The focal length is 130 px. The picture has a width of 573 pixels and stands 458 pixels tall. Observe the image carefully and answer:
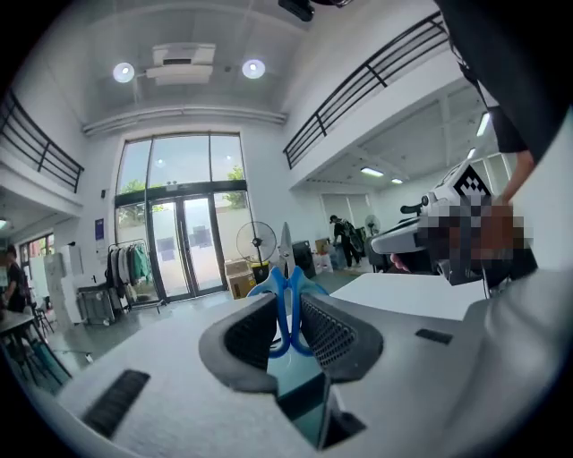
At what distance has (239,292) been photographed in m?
2.486

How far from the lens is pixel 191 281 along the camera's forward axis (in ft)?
8.936

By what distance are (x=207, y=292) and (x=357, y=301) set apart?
11.603ft

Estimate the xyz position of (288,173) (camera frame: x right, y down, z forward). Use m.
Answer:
(0.057, -1.701, 4.009)

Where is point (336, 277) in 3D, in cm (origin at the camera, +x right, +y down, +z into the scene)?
(110.9, 112.8, 283.8)

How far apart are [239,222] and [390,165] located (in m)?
5.058

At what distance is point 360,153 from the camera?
8.598 ft

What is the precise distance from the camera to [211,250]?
3.082 meters

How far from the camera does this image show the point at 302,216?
4.211 meters

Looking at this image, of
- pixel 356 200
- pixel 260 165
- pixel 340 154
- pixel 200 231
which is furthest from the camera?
pixel 356 200

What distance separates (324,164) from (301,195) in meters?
1.571

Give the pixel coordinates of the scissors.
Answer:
[286, 301]

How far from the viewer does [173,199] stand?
2.707 metres

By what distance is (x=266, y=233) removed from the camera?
3365 mm

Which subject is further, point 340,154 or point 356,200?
point 356,200

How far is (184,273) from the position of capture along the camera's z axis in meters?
2.673

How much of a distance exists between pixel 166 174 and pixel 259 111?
327.4 centimetres
